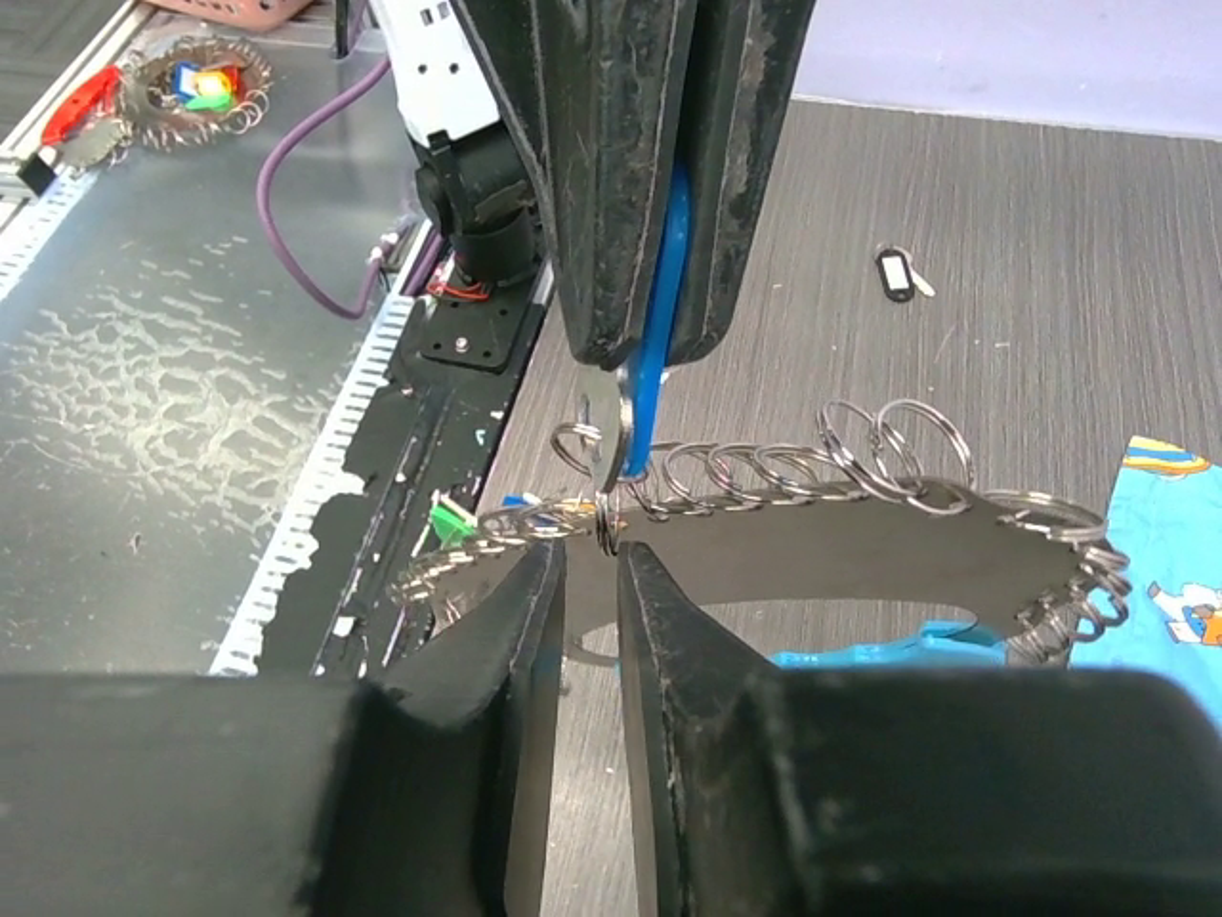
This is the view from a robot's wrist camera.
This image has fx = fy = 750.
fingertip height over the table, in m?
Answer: The fingertips are 0.317 m off the table.
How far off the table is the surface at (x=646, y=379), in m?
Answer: The surface at (x=646, y=379) is 0.372 m above the table.
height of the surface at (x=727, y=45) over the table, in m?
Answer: The surface at (x=727, y=45) is 0.407 m above the table.
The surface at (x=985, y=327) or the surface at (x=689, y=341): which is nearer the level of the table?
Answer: The one that's lower is the surface at (x=985, y=327).
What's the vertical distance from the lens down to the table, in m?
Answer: The camera is 0.457 m above the table.
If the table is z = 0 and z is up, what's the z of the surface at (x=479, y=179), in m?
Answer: The surface at (x=479, y=179) is 0.125 m above the table.
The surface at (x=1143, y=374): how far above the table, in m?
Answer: Relative to the table, the height of the surface at (x=1143, y=374) is 0.000 m.
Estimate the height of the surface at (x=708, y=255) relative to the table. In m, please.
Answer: Relative to the table, the height of the surface at (x=708, y=255) is 0.389 m.
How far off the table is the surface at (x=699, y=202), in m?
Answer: Measured up from the table, the surface at (x=699, y=202) is at 0.394 m.
